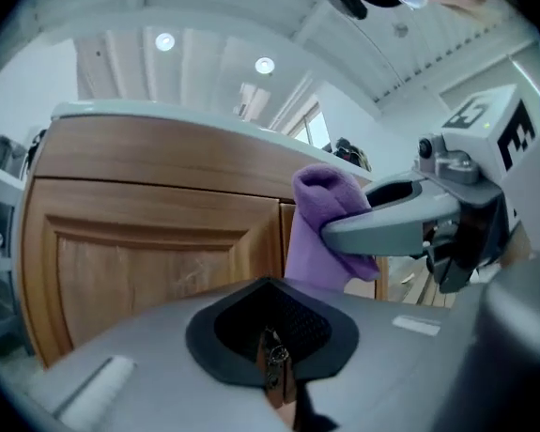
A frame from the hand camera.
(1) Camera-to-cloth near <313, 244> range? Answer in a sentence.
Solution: It's about 12.1 centimetres away.
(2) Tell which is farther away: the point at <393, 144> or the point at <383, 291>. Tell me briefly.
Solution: the point at <393, 144>
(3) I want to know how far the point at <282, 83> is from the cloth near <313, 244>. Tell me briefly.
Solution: Around 566.1 centimetres.
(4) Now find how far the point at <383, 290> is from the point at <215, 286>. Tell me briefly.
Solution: Looks like 32.9 centimetres.
